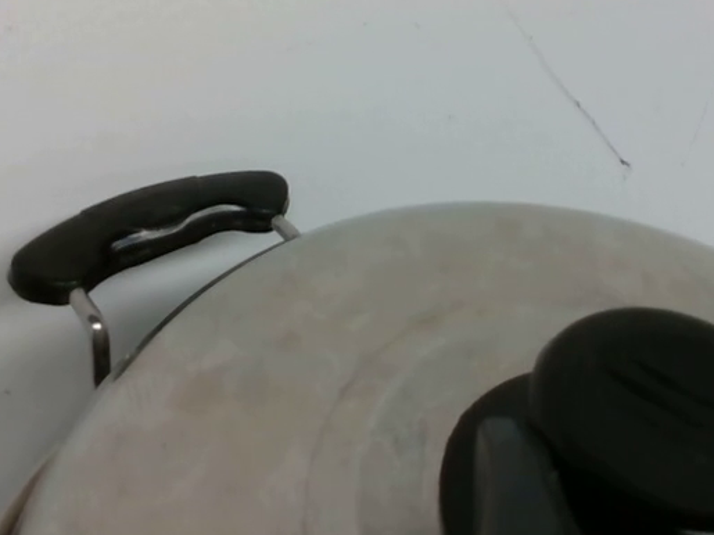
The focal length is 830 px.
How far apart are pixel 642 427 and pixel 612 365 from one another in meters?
0.010

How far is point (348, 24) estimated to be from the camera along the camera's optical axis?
258mm

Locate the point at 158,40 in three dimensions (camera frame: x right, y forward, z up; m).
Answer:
(-0.056, 0.235, 0.064)

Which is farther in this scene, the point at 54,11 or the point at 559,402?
the point at 54,11

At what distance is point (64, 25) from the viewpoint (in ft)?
0.740

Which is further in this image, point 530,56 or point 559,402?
point 530,56

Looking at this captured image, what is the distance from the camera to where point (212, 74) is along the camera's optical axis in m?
0.244

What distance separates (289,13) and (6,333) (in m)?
0.130

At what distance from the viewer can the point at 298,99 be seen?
259 millimetres

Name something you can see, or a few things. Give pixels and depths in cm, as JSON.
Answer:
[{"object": "black knob", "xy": [652, 410], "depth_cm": 10.7}]

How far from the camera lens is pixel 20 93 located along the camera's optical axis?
227 millimetres

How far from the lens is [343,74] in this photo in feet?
0.864

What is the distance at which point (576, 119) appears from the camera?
31.9 centimetres

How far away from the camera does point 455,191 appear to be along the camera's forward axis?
30.5 cm

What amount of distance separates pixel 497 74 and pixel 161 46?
0.387ft

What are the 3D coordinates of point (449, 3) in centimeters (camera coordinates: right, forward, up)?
(3.0, 27.2, 8.5)

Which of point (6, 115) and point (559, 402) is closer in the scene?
point (559, 402)

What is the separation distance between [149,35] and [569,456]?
0.178 metres
